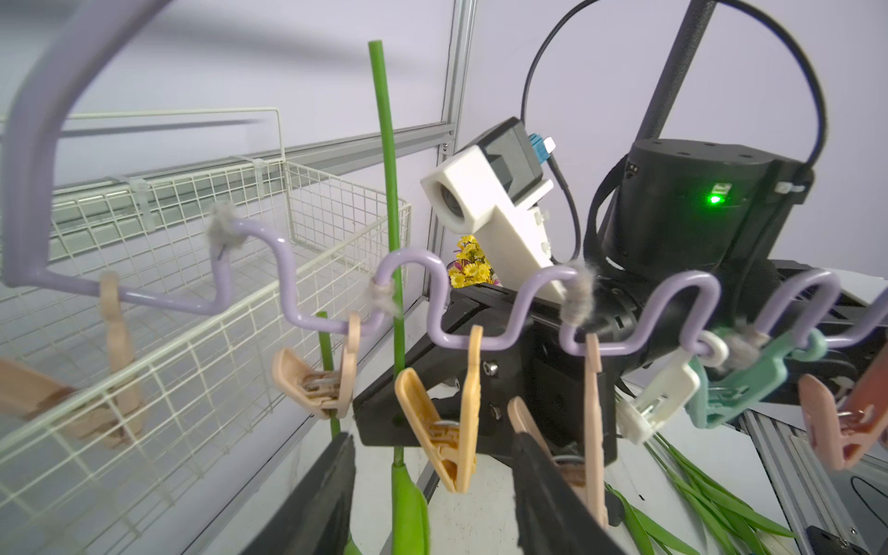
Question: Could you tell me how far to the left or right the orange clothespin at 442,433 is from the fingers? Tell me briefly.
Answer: Approximately 0.2 cm to the right.

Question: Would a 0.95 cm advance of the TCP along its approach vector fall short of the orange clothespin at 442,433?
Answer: Yes.

